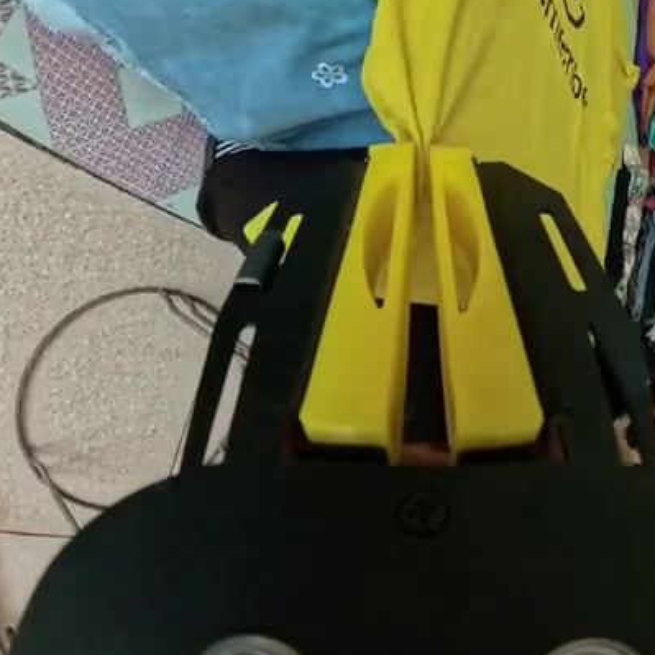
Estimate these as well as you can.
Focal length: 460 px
What depth would a depth sensor at the camera report for the spot at pixel (499, 442)? Report lengths in cm.
Answer:
Close to 6.8 centimetres.
Please tell me the depth of the spot at pixel (141, 160) as seen from the camera. Report lengths in cm.
Answer:
About 84.9 centimetres.
How far away does the spot at pixel (644, 59) sit from the point where this was shot? Report lengths in cm.
Answer:
That's 97.4 centimetres.
Guess how far the spot at pixel (325, 109) is from the lens. Report lengths in cm.
Answer:
That's 36.6 centimetres.
What's the distance to the spot at pixel (163, 245) from the camera position? Report lengths in cm.
Answer:
It's roughly 95.9 centimetres from the lens.
Distance between the spot at pixel (163, 245) and the spot at pixel (499, 442) please
Report lengths in cm.
Answer:
approx 98.3 centimetres
I need to know which of the spot at pixel (86, 250) and the spot at pixel (68, 127) is farther from the camera.
Answer:
The spot at pixel (86, 250) is deeper.
